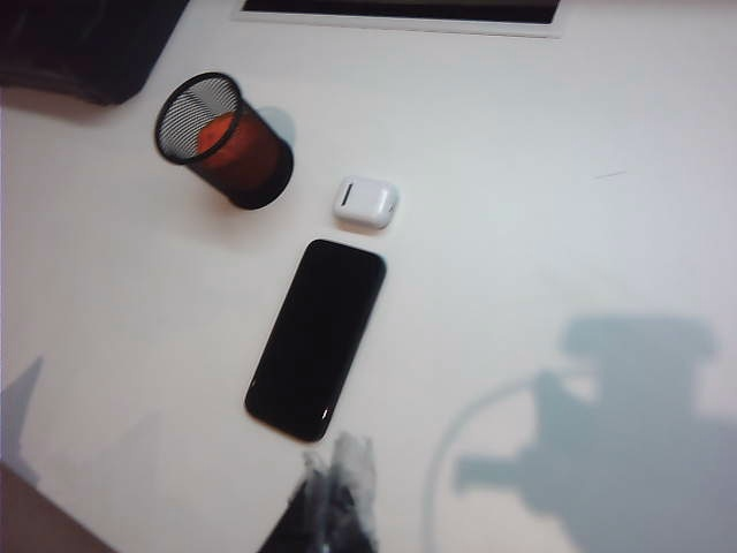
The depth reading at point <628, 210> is 394mm.
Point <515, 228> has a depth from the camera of 423mm.
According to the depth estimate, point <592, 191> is 409mm from the camera.
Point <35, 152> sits 712mm from the camera.
